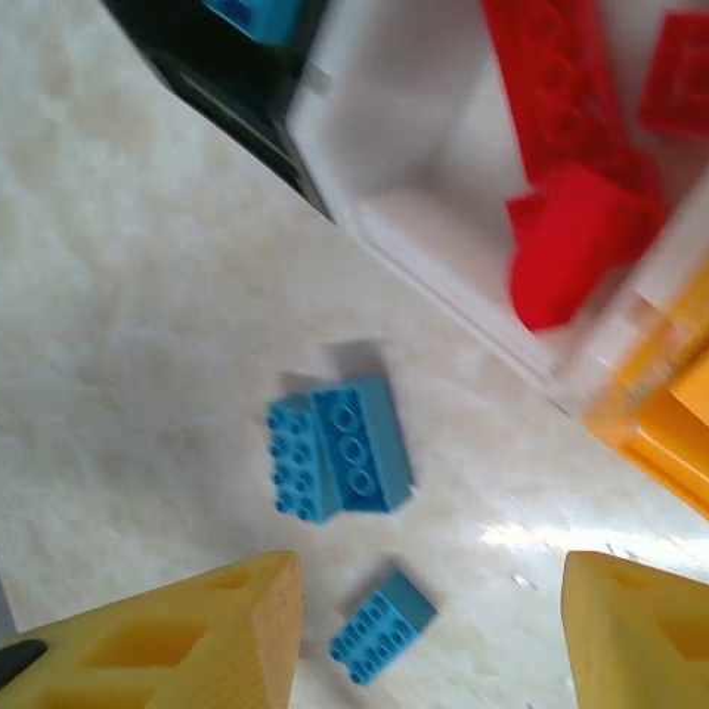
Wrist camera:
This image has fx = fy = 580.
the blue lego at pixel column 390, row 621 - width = 0.031 meters
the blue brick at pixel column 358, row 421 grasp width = 0.038 meters
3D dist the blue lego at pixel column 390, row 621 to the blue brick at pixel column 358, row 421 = 0.108 meters
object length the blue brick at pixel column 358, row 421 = 0.064 meters
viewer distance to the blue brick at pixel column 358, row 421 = 0.269 meters
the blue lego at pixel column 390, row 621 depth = 0.295 meters
